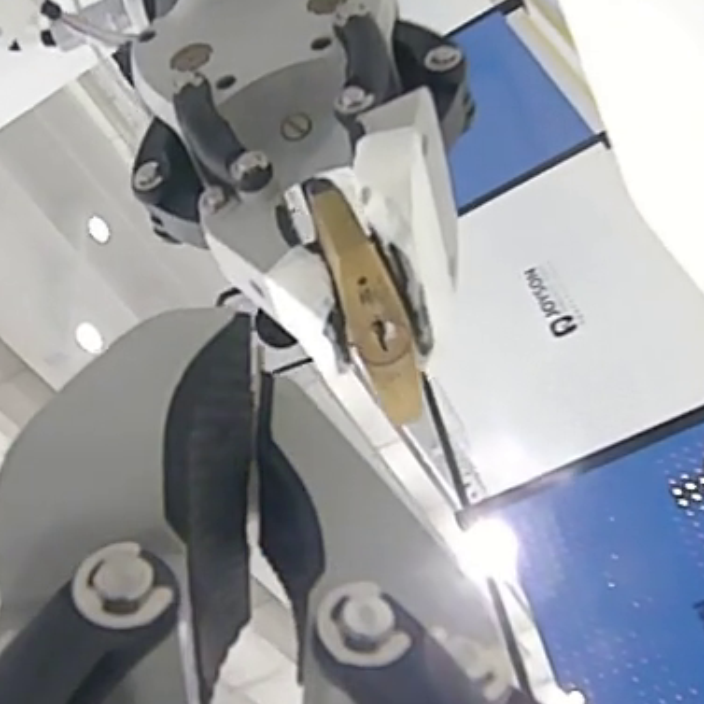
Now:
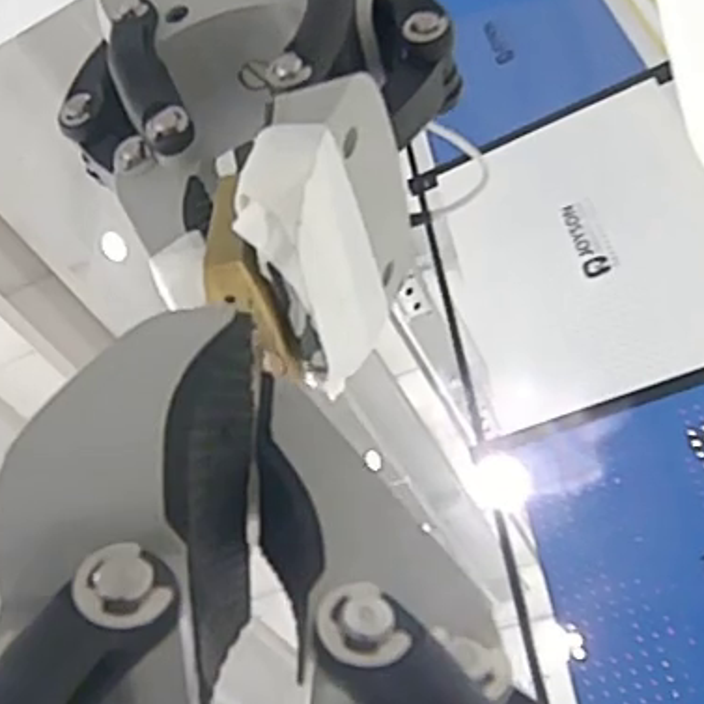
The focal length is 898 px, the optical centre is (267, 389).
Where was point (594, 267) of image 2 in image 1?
[561, 327]
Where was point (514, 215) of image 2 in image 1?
[482, 281]
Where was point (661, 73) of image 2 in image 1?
[603, 139]
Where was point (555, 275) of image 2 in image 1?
[525, 336]
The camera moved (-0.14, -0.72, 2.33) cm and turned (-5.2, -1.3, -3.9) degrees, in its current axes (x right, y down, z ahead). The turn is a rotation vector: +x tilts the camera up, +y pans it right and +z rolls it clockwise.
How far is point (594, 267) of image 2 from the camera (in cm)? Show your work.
Same point in image 1: (561, 327)
Lens distortion: small
Corrected for the turn = (561, 327) rotated by (5.2, 1.3, 3.9) degrees = (593, 265)
Disparity in y = 265 - 267 = -2 px, too small to triangulate
Depth ≈ 305.8 cm
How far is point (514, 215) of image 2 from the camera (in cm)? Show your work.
Same point in image 1: (482, 281)
Lens distortion: small
Corrected for the turn = (482, 281) rotated by (5.2, 1.3, 3.9) degrees = (517, 212)
Disparity in x = 517 - 514 = 3 px, too small to triangulate
Depth ≈ 337.9 cm
